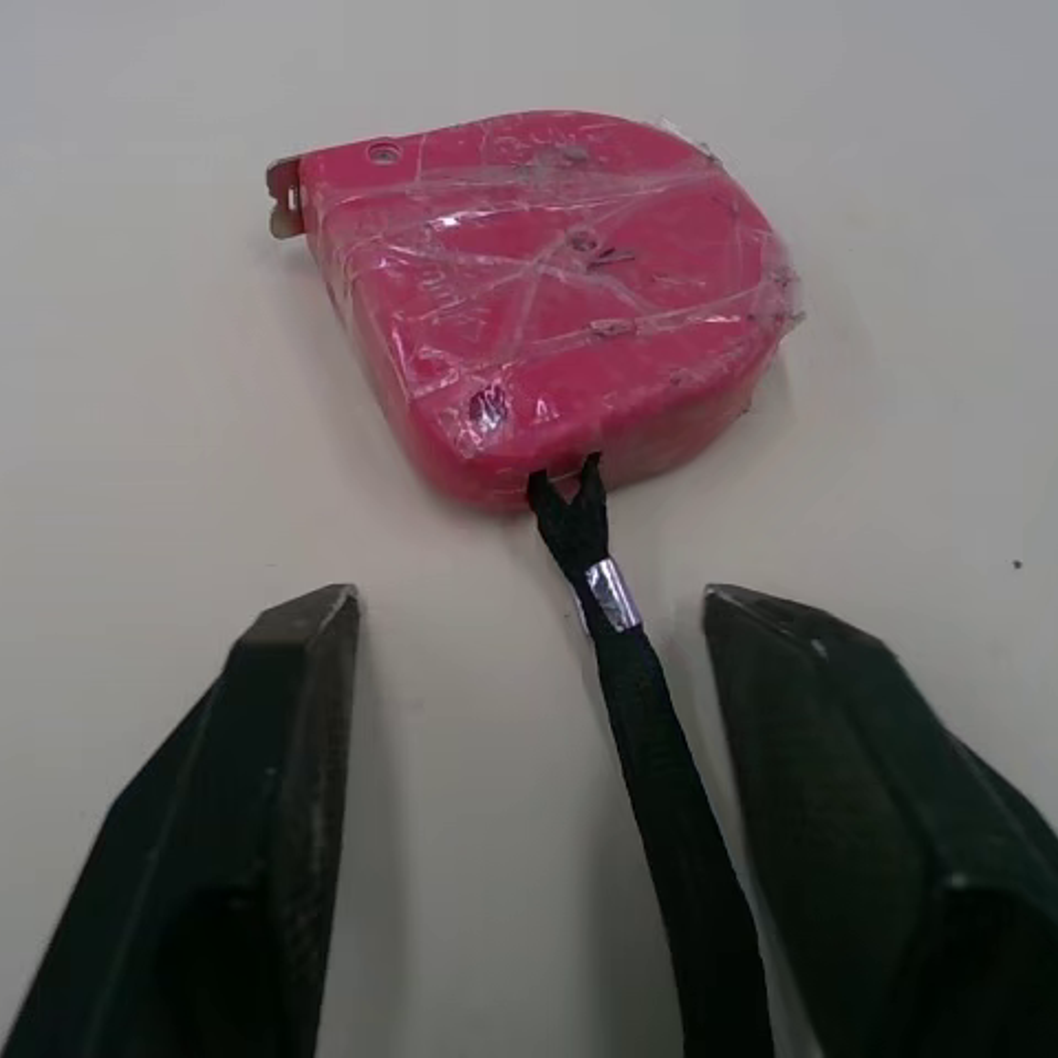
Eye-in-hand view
Does the pink tape measure fit in 0.04 m of space side to side? Reply YES or NO.

NO

What's the depth of the pink tape measure in this frame (meters)? Use a full sentence.

The camera sees the pink tape measure at a depth of 0.104 m.

